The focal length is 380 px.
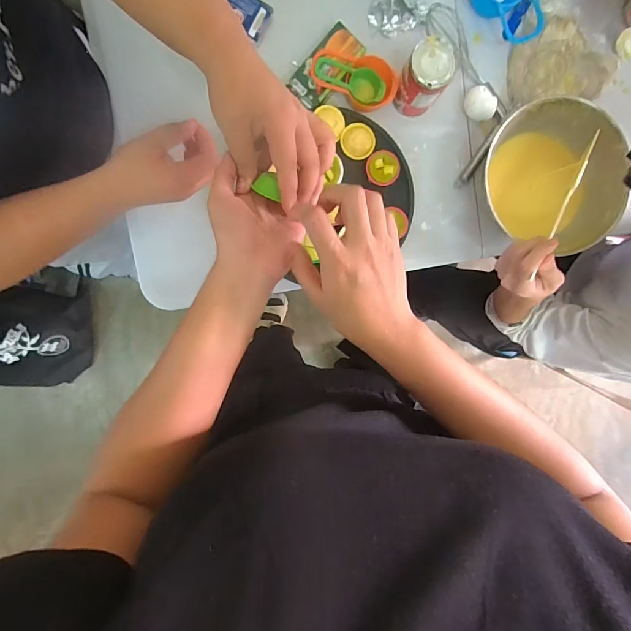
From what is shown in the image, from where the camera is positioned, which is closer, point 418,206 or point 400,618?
point 400,618

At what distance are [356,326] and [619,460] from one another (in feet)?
5.021

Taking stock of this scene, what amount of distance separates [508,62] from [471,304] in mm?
454

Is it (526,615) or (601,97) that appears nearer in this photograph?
(526,615)

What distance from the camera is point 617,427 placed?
4.338 ft

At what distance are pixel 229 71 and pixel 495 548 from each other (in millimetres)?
364

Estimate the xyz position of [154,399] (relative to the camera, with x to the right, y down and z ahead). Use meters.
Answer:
(-0.133, 0.069, 0.316)

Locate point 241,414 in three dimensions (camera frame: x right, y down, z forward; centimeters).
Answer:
(-12.5, 16.7, 64.4)

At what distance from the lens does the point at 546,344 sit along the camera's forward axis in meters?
0.710

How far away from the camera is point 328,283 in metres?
0.302

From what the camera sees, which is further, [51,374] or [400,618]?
[51,374]

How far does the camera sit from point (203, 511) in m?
0.191

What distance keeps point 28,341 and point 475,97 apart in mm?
1177

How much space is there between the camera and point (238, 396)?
65.3 cm

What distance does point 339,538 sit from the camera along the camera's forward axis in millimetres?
182

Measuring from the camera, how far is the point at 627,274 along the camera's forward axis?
0.694 m

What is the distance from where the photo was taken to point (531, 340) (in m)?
0.732

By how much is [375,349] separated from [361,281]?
62 mm

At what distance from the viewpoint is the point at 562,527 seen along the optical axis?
0.198 metres

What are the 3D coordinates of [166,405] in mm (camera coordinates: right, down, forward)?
(-122, 74, 313)

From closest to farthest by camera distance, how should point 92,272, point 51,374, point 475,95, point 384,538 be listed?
1. point 384,538
2. point 475,95
3. point 92,272
4. point 51,374

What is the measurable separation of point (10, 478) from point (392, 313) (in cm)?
143.5

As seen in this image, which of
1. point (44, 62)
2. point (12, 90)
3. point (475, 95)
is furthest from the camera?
point (475, 95)
